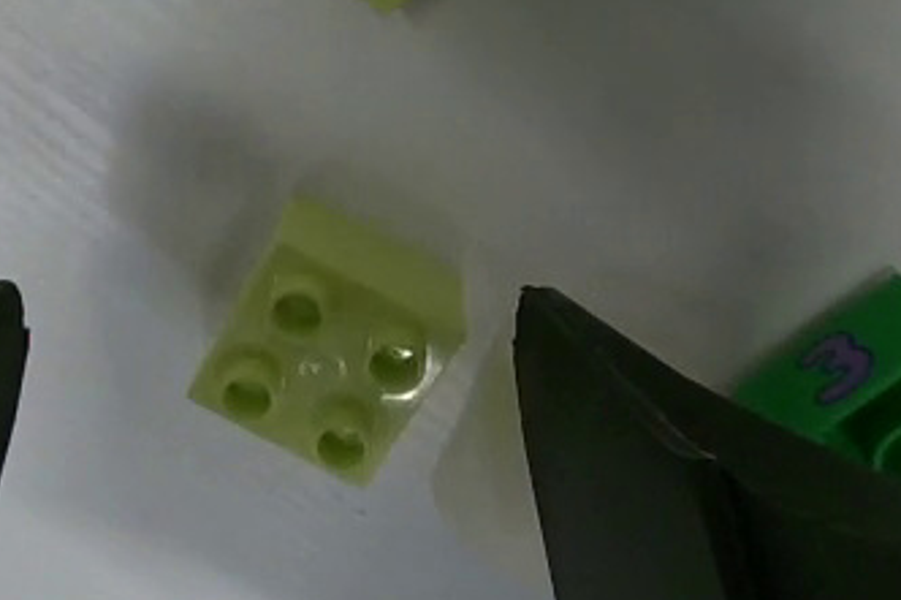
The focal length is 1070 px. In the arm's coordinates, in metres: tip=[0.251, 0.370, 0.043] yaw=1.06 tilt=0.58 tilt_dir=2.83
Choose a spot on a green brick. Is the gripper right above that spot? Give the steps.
Green brick: pixel (327, 357)
Going straight down, the gripper lands at: (271, 293)
Offset right in the image ≈ 0.008 m
Offset up in the image ≈ -0.009 m
Image right, in the arm's axes = (cos(yaw), sin(yaw)) = (cos(1.06), sin(1.06)) = (0.489, 0.872)
Image up, in the arm's axes = (-sin(yaw), cos(yaw)) = (-0.872, 0.489)
Move = offset right * image right + offset up * image up = 0.008 * (0.489, 0.872) + (-0.009) * (-0.872, 0.489) = (0.012, 0.003) m
Target = tip + move = (0.251, 0.370) + (0.012, 0.003) = (0.263, 0.373) m
Distance to move = sqrt(0.012^2 + 0.003^2) = 0.012 m
Lined up (within 0.02 m)? 0.012 < 0.02, so yes
